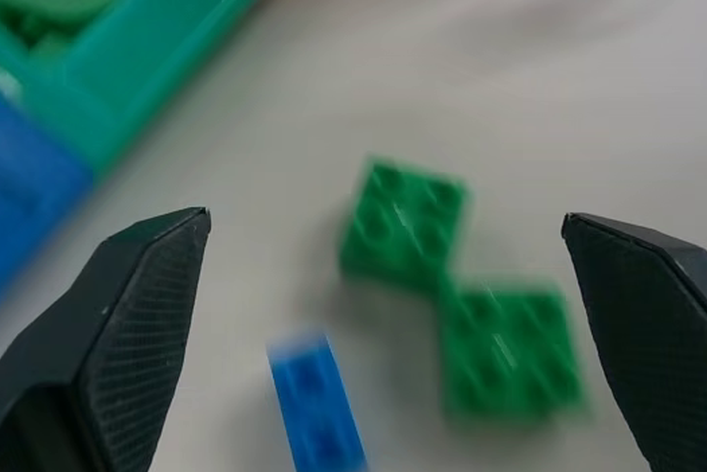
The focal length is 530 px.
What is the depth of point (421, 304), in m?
0.151
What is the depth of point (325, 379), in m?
0.132
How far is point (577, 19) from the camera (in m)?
0.212
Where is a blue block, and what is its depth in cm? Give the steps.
Pixel: (313, 413)
Opposite edges: (286, 425), (350, 406)
Apparent size = sqrt((350 - 286)^2 + (425 - 406)^2) = 67 px
True size: about 1.6 cm
Depth = focal length * true size / apparent size = 530 * 1.6 / 67 = 12.7 cm
